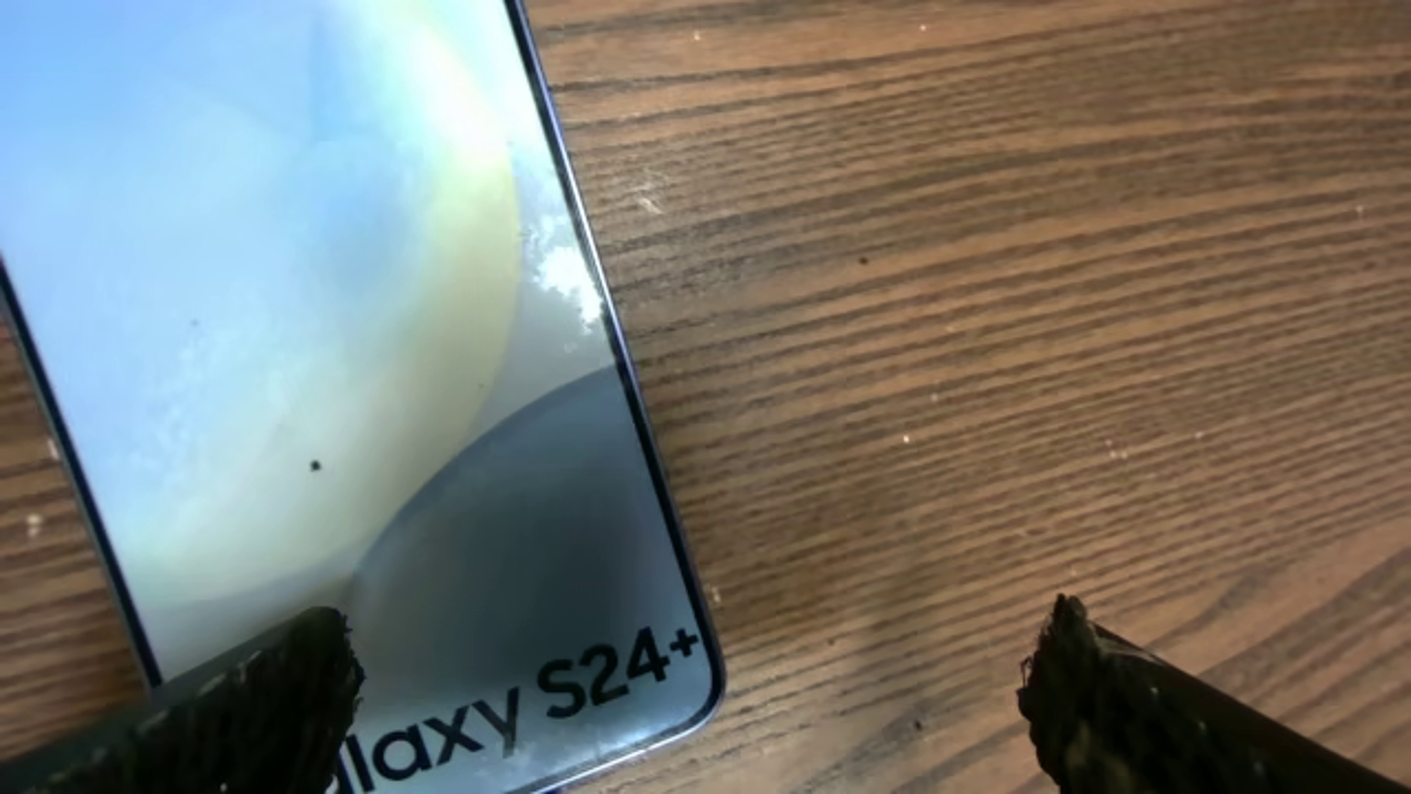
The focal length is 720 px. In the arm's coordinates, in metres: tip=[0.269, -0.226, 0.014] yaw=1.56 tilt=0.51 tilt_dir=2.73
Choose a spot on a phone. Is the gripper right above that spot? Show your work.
Phone: pixel (305, 294)
Going straight down, the gripper lands at: (680, 619)
Error right in the picture ≈ -0.054 m
Error up in the picture ≈ 0.047 m
Picture right, in the arm's axes = (cos(yaw), sin(yaw)) = (cos(1.56), sin(1.56)) = (0.011, 1.000)
Picture up, in the arm's axes = (-sin(yaw), cos(yaw)) = (-1.000, 0.011)
Move = error right × picture right + error up × picture up = -0.054 × (0.011, 1.000) + 0.047 × (-1.000, 0.011) = (-0.048, -0.053) m
Goal = tip + move = (0.269, -0.226) + (-0.048, -0.053) = (0.221, -0.279) m
Distance to move = √((-0.048)² + (-0.053)²) = 0.072 m
Lined up (within 0.02 m)? 0.072 ≥ 0.02, so no
